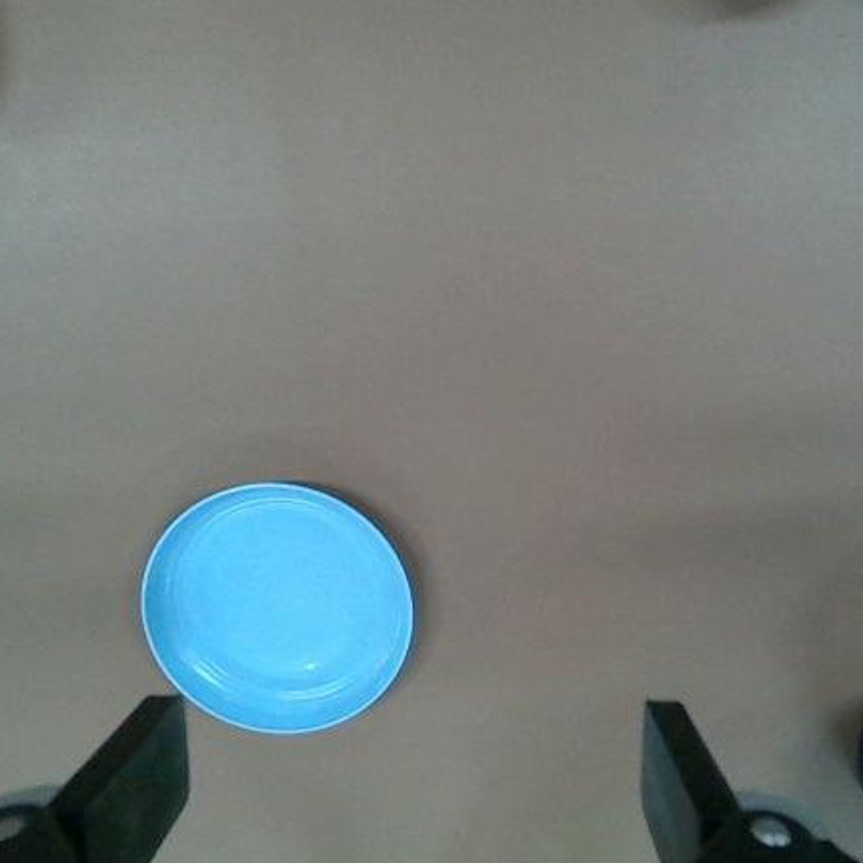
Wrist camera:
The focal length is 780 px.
**Would the blue plate @ (275, 605) go between two walls 300 mm apart?
[1] Yes [2] No**
1

